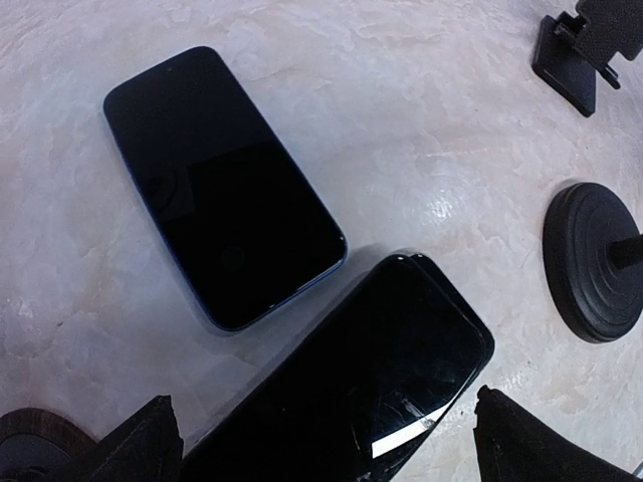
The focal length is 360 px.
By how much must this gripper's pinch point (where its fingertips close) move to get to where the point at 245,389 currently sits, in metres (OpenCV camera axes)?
(-0.035, 0.015, 0.051)

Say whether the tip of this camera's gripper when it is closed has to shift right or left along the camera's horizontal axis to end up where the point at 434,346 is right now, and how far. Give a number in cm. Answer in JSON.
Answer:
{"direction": "right", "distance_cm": 4.9}

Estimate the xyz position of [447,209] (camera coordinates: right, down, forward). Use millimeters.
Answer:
(68, -17, 185)

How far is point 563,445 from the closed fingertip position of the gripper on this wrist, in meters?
0.064

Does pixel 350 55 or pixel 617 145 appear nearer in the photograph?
pixel 350 55

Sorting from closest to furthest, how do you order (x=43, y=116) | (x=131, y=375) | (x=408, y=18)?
(x=131, y=375) < (x=43, y=116) < (x=408, y=18)

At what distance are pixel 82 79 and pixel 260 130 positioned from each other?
12.6cm

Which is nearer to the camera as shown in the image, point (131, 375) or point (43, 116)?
point (131, 375)

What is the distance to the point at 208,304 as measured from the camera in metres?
0.145

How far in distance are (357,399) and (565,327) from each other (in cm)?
14.4

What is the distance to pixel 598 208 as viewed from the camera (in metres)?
0.189

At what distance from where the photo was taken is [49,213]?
0.148 metres

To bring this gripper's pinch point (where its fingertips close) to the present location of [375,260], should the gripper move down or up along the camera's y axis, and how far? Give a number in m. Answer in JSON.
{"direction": "up", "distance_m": 0.041}

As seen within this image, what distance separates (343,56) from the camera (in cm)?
20.0

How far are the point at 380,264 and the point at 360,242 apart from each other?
0.021 meters

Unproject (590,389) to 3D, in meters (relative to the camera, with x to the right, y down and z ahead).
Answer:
(0.177, 0.098, 0.173)

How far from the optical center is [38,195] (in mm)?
148

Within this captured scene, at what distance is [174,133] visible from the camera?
160 mm

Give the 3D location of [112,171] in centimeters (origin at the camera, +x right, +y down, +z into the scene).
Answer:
(-10.9, -3.6, 15.9)

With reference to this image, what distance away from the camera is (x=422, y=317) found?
15.1cm

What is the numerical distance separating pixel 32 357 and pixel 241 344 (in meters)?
0.111

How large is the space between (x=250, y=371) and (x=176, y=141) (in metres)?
0.114

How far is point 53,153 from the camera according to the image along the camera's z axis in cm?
15.5

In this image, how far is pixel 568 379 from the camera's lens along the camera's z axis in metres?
0.173

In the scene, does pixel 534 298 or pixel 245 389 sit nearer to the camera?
pixel 245 389

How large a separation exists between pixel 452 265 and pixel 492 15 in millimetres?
241

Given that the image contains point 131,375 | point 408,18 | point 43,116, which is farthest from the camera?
point 408,18
